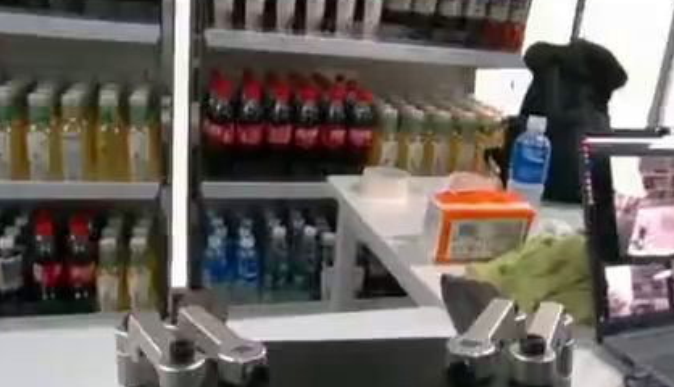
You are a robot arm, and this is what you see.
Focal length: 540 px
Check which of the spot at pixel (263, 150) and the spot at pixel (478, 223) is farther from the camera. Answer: The spot at pixel (263, 150)
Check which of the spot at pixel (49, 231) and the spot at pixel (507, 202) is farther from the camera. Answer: The spot at pixel (49, 231)
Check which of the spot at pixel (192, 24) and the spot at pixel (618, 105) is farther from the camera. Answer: The spot at pixel (618, 105)
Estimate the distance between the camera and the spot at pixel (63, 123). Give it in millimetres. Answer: 1181 millimetres
